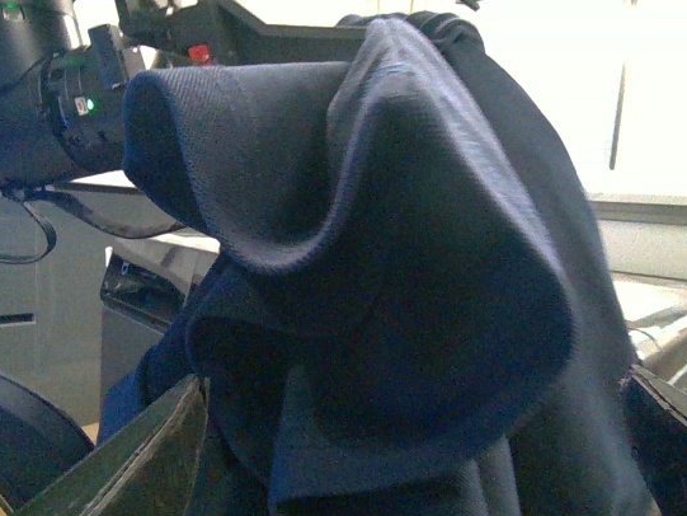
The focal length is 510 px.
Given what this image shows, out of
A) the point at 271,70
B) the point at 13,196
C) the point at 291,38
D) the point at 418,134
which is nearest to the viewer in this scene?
the point at 418,134

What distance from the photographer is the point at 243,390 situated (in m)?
0.156

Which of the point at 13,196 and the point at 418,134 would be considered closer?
the point at 418,134

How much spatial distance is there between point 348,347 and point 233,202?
51 millimetres

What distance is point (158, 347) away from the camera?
0.520ft

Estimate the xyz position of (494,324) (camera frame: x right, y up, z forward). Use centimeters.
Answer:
(3.0, -1.3, 10.1)

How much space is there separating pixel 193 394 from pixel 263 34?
147 mm

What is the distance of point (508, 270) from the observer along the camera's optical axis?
0.093m

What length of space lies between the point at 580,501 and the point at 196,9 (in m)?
0.220

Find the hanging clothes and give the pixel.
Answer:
(409, 277)

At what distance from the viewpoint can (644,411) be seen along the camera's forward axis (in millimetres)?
90

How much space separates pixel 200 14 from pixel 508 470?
0.609 ft

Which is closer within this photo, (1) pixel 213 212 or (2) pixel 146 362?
(1) pixel 213 212

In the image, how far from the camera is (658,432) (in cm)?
8.6

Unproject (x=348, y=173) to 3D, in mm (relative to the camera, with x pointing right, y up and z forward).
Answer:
(1, 14, 85)

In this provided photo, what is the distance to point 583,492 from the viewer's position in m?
0.168

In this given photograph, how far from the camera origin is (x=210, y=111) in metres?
0.115

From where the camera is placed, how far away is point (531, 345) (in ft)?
0.318
